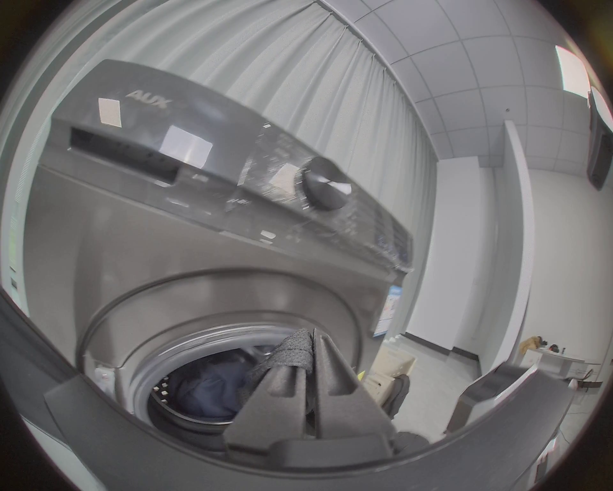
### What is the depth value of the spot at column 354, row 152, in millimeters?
945 millimeters.

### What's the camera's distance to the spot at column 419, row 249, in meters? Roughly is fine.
1.79 meters.

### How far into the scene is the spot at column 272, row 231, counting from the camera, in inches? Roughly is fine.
6 inches.

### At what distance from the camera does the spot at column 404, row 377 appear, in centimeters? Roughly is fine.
50 centimeters.

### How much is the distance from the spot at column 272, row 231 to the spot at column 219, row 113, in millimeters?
122 millimeters.

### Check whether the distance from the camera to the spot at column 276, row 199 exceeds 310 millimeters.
No.

